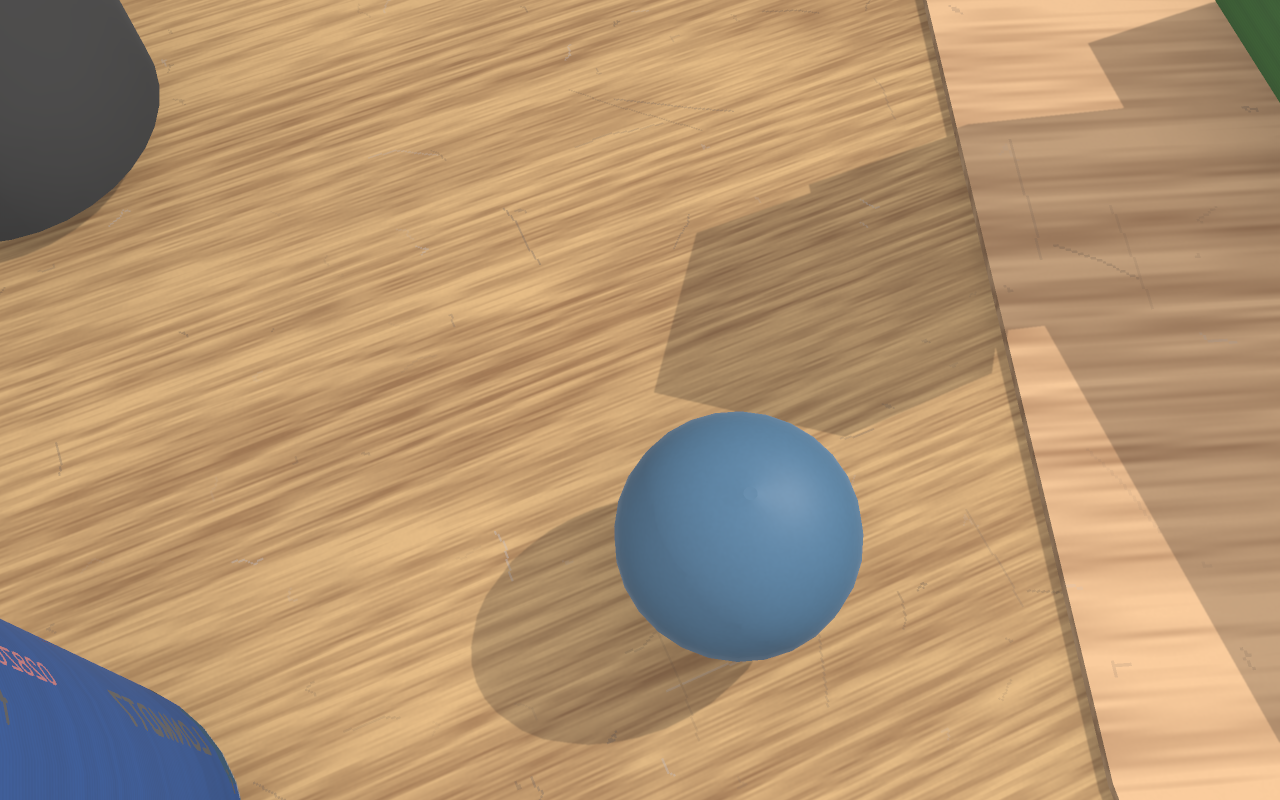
Which is at less depth: the spot at x=28, y=237 or the ball near x=738, y=536?
[A] the ball near x=738, y=536 [B] the spot at x=28, y=237
-> [A] the ball near x=738, y=536
Which is at less depth: the spot at x=666, y=530 or the spot at x=247, y=79?
[A] the spot at x=666, y=530 [B] the spot at x=247, y=79
-> [A] the spot at x=666, y=530
Which is at less depth: the spot at x=303, y=199 or the spot at x=662, y=685?
[A] the spot at x=303, y=199 [B] the spot at x=662, y=685
-> [B] the spot at x=662, y=685
How far off is the spot at x=923, y=642 from whoever took this picture?
[A] 5.5 inches [B] 8.3 inches
-> [B] 8.3 inches
Say the depth of the spot at x=841, y=470.
[A] 12.9 inches [B] 22.0 inches [C] 37.7 inches [D] 7.5 inches
-> [D] 7.5 inches
Quick check: how far is the ball near x=738, y=536 from the spot at x=666, y=530?
-> 0.5 inches
